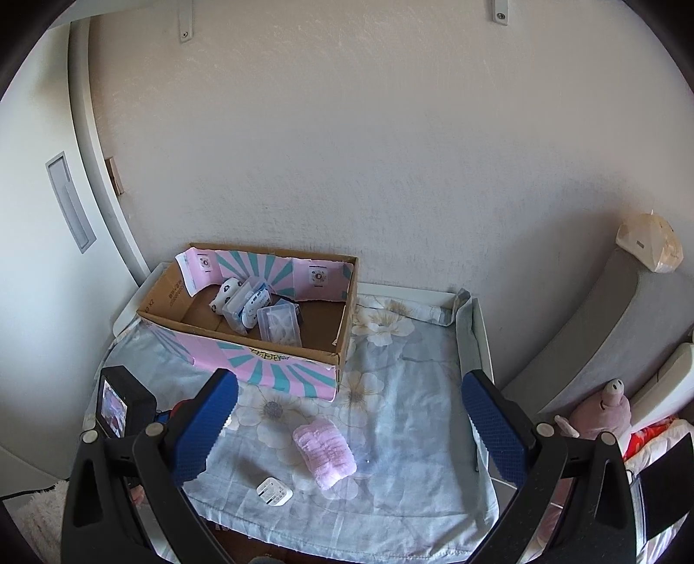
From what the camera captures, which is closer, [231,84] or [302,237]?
[231,84]

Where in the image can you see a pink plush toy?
[600, 410]

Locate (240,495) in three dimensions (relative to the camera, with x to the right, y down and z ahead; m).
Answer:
(-0.129, 0.245, 0.229)

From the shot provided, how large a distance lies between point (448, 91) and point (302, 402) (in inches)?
15.86

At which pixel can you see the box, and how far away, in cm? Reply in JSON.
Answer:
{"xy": [260, 364], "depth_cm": 28.8}

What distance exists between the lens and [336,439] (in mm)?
252

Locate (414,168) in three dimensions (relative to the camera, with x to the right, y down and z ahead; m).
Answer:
(0.076, -0.139, 0.276)

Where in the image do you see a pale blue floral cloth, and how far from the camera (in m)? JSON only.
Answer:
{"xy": [412, 411], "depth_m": 0.297}

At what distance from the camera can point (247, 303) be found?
35.0 cm

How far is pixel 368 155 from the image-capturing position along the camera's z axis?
0.270 m

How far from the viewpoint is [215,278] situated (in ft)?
1.338

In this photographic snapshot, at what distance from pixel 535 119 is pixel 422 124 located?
13.5cm

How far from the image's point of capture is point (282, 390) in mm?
326

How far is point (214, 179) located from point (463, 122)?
31.1cm

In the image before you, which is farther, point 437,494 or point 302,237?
point 302,237

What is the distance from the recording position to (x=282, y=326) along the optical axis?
333 mm

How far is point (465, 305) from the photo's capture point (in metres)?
0.379

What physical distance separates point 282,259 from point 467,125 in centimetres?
29.3

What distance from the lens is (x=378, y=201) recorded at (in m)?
0.310

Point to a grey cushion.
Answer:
(607, 339)
